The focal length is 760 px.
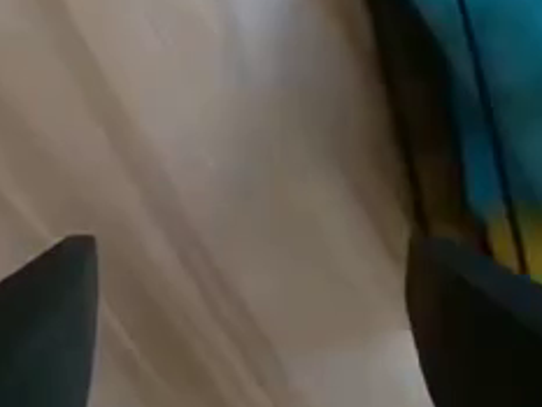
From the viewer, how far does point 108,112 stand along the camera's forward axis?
0.573 feet

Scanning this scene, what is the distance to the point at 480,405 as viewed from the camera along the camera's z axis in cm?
8.9

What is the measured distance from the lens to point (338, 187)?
0.23m

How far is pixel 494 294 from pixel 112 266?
0.341 ft

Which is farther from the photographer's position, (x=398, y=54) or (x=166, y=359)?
(x=398, y=54)

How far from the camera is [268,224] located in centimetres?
20.6

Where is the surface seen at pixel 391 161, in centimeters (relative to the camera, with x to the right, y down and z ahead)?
(3.7, -1.4, 24.5)

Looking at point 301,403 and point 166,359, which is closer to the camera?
point 166,359

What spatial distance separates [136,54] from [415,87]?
0.11m

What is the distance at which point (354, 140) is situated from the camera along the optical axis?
0.23 metres

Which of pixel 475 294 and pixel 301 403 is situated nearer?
pixel 475 294

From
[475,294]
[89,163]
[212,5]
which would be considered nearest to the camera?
[475,294]

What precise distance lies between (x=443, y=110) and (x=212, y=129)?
0.322ft

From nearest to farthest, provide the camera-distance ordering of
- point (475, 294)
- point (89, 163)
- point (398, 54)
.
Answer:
point (475, 294), point (89, 163), point (398, 54)

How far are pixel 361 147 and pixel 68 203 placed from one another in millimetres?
103

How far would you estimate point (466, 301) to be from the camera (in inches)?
3.58

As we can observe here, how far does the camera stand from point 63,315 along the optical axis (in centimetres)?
8.1

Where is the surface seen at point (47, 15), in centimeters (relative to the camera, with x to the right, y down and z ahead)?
(-5.2, -4.4, 16.6)

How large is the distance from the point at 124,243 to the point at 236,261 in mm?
34

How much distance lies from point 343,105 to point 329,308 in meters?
0.06

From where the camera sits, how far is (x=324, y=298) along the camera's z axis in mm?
216

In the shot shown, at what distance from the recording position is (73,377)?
0.09m

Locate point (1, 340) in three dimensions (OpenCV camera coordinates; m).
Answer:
(-0.026, 0.013, 0.070)
